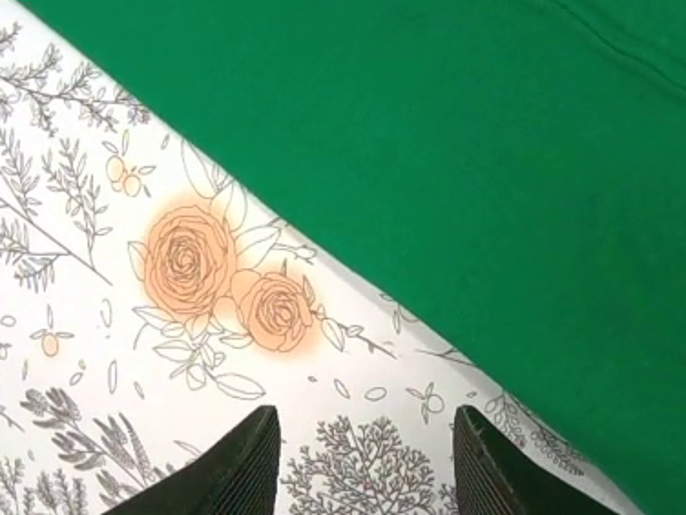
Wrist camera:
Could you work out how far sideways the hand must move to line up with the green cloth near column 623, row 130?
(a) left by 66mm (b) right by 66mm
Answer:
(b)
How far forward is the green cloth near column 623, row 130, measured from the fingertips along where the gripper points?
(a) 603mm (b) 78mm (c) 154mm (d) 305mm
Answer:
(b)
